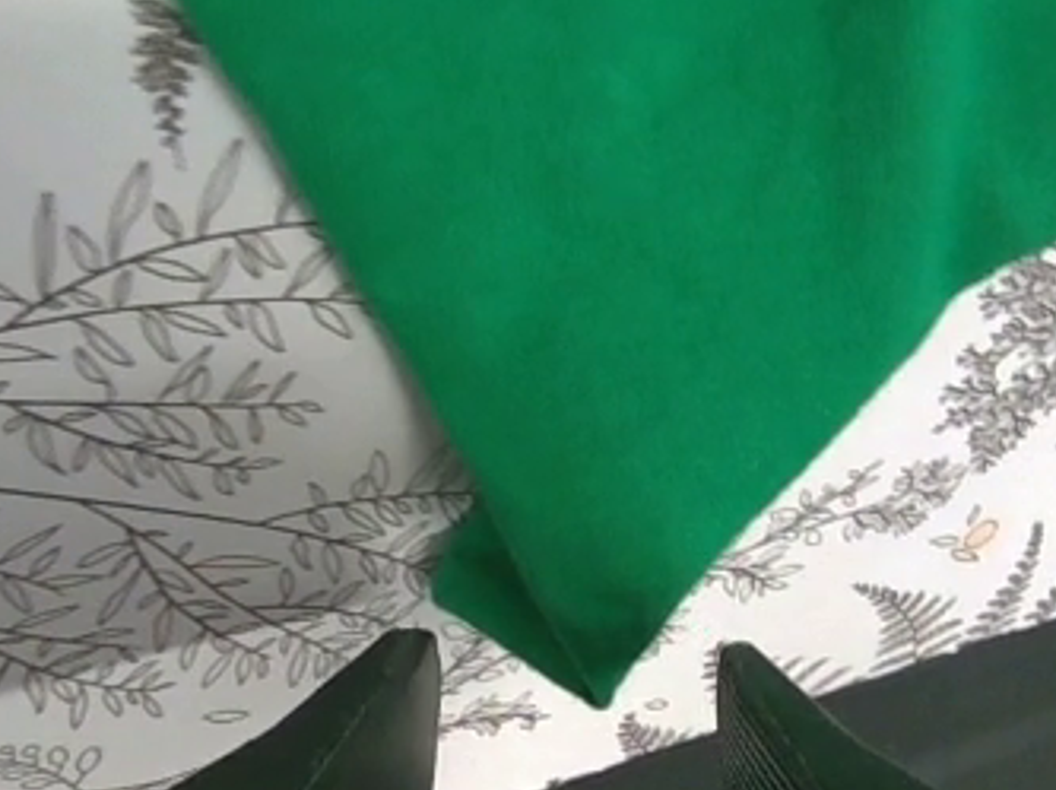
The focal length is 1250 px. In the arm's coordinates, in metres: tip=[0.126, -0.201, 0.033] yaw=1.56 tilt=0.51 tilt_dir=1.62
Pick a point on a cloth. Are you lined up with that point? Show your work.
Cloth: at (775, 39)
Spot straight below the gripper: (535, 615)
Offset right in the image ≈ 0.029 m
Offset up in the image ≈ 0.066 m
Image right, in the arm's axes = (cos(yaw), sin(yaw)) = (cos(1.56), sin(1.56)) = (0.011, 1.000)
Image up, in the arm's axes = (-sin(yaw), cos(yaw)) = (-1.000, 0.011)
Move = offset right × image right + offset up × image up = 0.029 × (0.011, 1.000) + 0.066 × (-1.000, 0.011) = (-0.066, 0.030) m
New position = tip + move = (0.126, -0.201) + (-0.066, 0.030) = (0.060, -0.171) m
Distance to move = √((-0.066)² + 0.030²) = 0.072 m
Lined up (within 0.02 m)? 0.072 ≥ 0.02, so no
